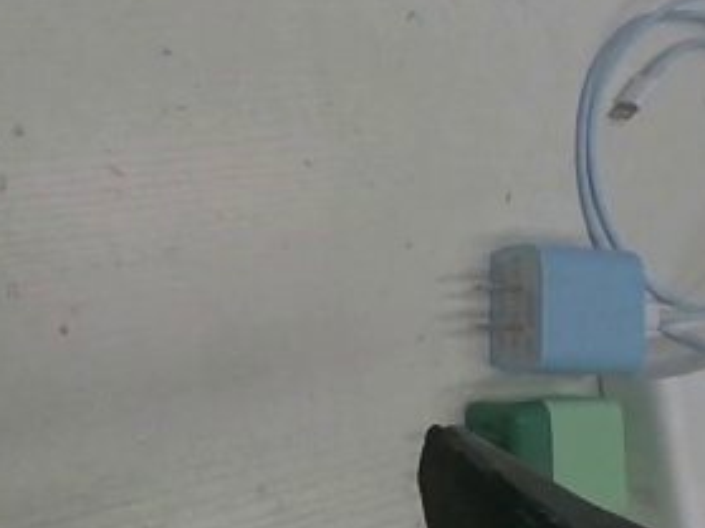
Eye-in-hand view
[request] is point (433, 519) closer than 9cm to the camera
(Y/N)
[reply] N
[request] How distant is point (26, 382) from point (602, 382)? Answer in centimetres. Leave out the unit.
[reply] 19.9
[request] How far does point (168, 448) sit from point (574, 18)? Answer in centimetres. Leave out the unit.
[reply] 21.5
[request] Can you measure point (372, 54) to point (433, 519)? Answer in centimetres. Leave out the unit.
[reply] 21.5
